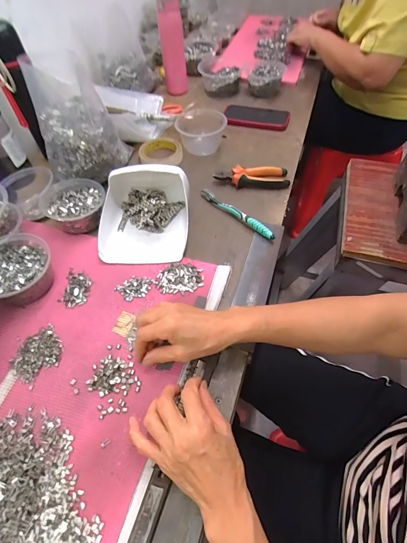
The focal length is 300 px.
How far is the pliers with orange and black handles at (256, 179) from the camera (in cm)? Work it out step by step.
Opposite edges: (213, 177), (289, 180)
True size parallel to the image plane ≈ 15.9 cm
Size in pixels = √((289 - 213)² + (180 - 177)²) = 76 px
Distance from the camera = focal length × true size / size in pixels = 300 × 15.9 / 76 = 62.8 cm
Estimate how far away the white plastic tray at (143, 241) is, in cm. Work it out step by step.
Opposite edges: (143, 164), (143, 264)
True size parallel to the image plane ≈ 17.8 cm
Size in pixels = 264 - 164 = 100 px
Distance from the camera = focal length × true size / size in pixels = 300 × 17.8 / 100 = 53.4 cm
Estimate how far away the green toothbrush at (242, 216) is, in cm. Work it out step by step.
Opposite edges: (201, 191), (274, 238)
True size parallel to the image plane ≈ 16.6 cm
Size in pixels = √((274 - 201)² + (238 - 191)²) = 87 px
Distance from the camera = focal length × true size / size in pixels = 300 × 16.6 / 87 = 57.2 cm
